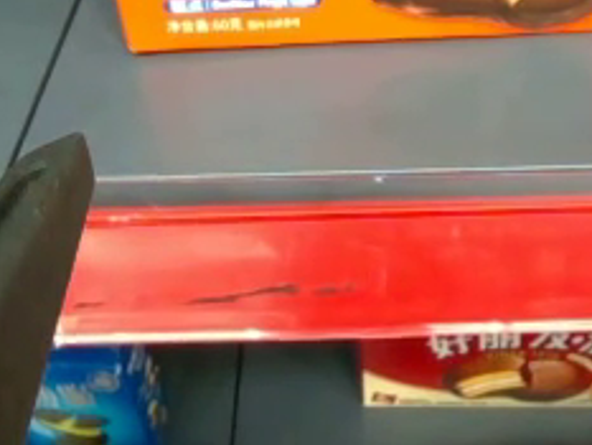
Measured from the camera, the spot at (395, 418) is 642 mm away.
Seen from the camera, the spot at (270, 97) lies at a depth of 261 mm.
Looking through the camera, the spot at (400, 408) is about 647 mm away.
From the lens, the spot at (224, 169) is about 240 mm away.
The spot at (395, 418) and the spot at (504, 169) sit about 444 mm from each other.
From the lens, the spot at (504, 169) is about 231 mm away.
